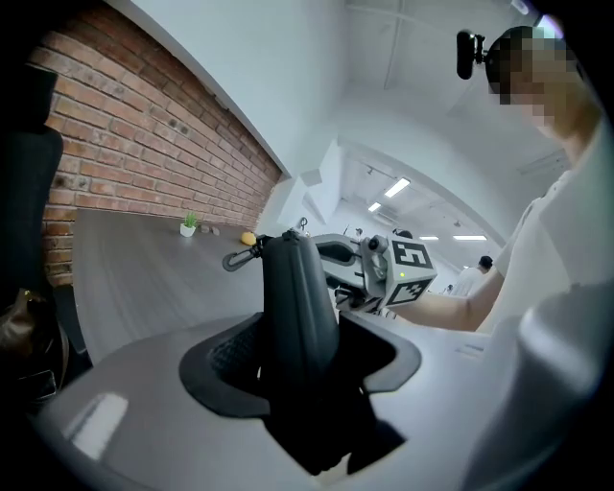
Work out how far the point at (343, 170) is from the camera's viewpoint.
Depth: 413.5 centimetres.
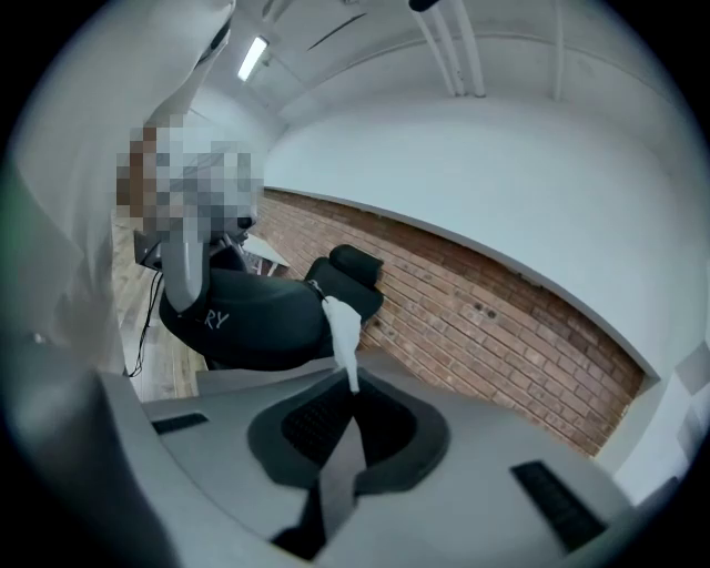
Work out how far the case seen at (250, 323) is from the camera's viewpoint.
Depth: 8.7 centimetres.
